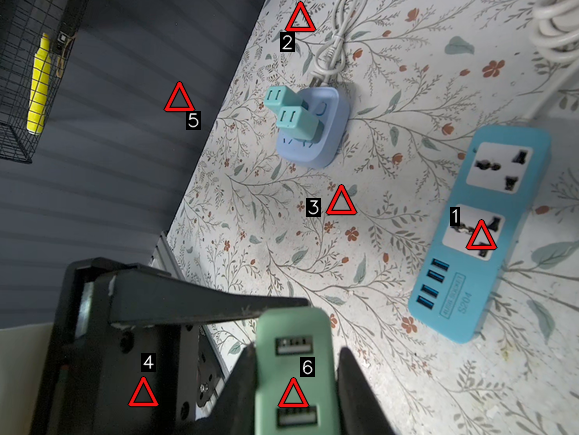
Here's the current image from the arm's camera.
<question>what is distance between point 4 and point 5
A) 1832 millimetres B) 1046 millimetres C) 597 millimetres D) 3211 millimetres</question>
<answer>C) 597 millimetres</answer>
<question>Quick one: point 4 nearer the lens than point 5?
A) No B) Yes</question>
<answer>B) Yes</answer>
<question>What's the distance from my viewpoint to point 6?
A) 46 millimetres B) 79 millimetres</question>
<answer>B) 79 millimetres</answer>
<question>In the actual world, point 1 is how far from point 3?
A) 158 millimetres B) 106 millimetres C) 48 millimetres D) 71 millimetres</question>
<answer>A) 158 millimetres</answer>
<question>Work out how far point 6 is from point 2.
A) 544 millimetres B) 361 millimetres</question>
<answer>A) 544 millimetres</answer>
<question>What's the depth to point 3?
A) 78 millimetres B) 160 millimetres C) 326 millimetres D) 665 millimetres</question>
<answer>C) 326 millimetres</answer>
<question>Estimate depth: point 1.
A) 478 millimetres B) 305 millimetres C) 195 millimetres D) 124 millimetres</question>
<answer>C) 195 millimetres</answer>
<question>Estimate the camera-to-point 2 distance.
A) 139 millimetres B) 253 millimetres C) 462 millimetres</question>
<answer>C) 462 millimetres</answer>
